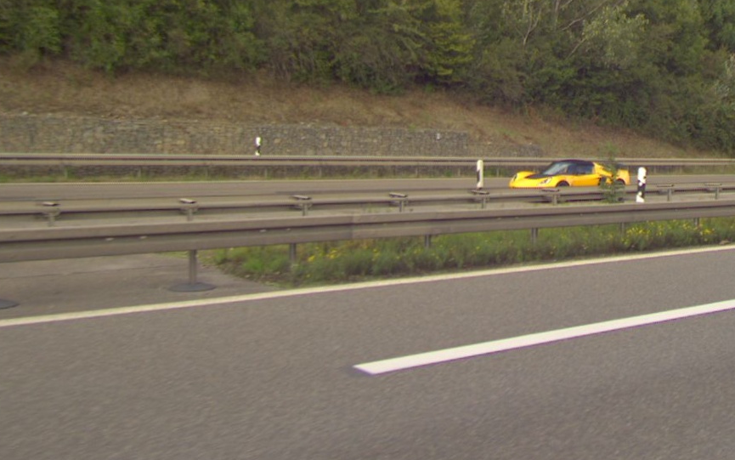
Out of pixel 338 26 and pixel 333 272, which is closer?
pixel 333 272

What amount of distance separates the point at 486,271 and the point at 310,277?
2281mm

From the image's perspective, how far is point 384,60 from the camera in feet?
111

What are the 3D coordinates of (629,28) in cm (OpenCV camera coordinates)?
(1185, -877, 3658)

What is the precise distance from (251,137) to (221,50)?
11.6ft

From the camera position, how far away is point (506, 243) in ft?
39.0

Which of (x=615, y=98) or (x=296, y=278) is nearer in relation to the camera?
(x=296, y=278)

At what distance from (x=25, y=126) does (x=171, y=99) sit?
4.63 meters

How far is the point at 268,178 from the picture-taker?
2770cm

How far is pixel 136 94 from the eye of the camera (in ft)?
93.3

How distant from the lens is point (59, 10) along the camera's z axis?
28.6 m

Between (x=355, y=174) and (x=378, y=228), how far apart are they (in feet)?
65.4

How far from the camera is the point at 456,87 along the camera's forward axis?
37.2 metres

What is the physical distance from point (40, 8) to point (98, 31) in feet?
5.70

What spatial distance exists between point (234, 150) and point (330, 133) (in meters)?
3.50

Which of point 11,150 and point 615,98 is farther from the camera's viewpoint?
point 615,98

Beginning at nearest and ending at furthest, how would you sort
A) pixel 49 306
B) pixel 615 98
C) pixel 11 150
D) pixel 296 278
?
pixel 49 306 → pixel 296 278 → pixel 11 150 → pixel 615 98

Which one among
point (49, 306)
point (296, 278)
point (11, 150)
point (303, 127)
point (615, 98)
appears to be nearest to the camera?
point (49, 306)

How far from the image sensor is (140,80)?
29.1 m

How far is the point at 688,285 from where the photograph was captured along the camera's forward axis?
367 inches

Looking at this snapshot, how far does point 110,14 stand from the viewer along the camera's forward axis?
28.7 m

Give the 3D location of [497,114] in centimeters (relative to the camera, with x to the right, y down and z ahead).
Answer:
(578, -493, 3703)

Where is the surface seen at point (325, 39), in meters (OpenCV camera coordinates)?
(-1.61, -7.30, 33.95)
